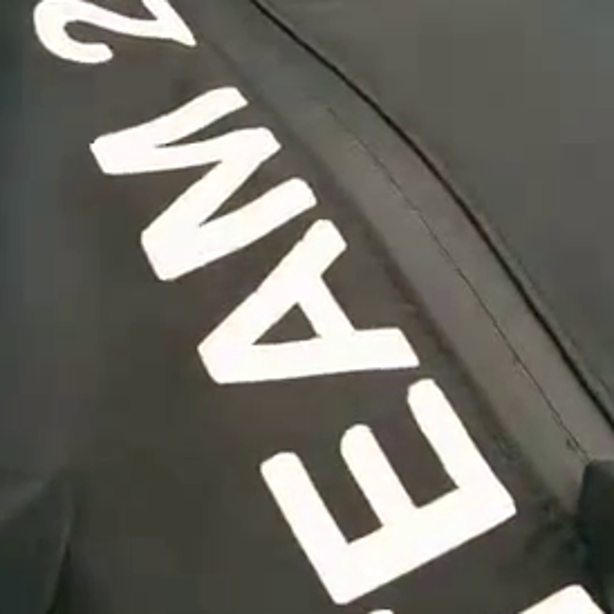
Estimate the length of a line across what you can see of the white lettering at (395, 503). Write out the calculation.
Physical size: about 2.3 cm
Edges: (355, 427), (426, 561)
Size in the image = sqrt((426 - 355)^2 + (561 - 427)^2) = 152 px
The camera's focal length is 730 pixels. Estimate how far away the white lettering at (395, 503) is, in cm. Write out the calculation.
Depth = focal length * physical size / size in the image = 730 * 2.3 / 152 = 11.0 cm
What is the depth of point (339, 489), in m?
0.111
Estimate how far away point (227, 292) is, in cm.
13.2
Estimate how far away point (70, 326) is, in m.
0.127
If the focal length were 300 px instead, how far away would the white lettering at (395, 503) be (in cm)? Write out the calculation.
Depth = focal length * physical size / size in the image = 300 * 2.3 / 152 = 4.5 cm
